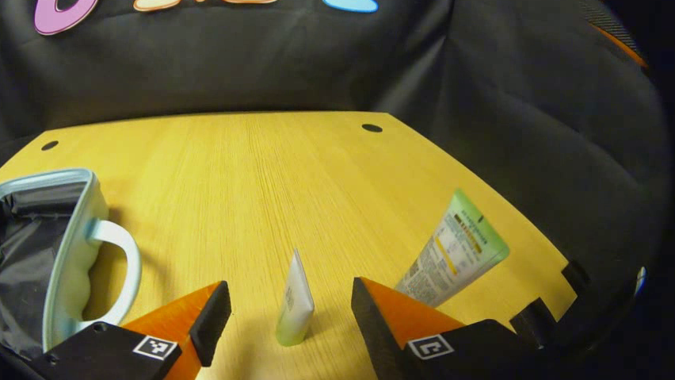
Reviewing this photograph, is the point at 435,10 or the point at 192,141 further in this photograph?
the point at 435,10

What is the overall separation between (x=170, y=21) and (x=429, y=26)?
707 millimetres

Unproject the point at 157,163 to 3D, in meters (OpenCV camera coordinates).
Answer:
(-0.288, -0.047, 0.332)

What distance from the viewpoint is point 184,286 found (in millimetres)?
185

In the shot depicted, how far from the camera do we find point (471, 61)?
57.6cm

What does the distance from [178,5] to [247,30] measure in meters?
0.18

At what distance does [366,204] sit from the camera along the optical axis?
34.1 cm

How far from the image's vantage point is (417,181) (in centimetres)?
41.9

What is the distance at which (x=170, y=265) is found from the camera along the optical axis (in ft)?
0.65

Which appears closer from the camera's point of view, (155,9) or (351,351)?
(351,351)

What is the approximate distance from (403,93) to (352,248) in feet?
2.06

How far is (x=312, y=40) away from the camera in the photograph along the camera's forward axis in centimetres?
51.5

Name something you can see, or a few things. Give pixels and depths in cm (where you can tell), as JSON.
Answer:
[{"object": "small pale tube", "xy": [295, 301]}, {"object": "suitcase", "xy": [24, 255]}, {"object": "green-and-white tube", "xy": [454, 251]}, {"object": "wooden table", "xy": [262, 180], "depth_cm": 34.5}]

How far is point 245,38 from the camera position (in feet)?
1.48

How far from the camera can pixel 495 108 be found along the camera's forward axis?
24.75 inches

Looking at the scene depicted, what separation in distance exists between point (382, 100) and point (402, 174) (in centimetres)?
38.7

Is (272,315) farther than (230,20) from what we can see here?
No

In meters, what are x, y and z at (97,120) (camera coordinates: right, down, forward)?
(-0.617, -0.204, 0.415)
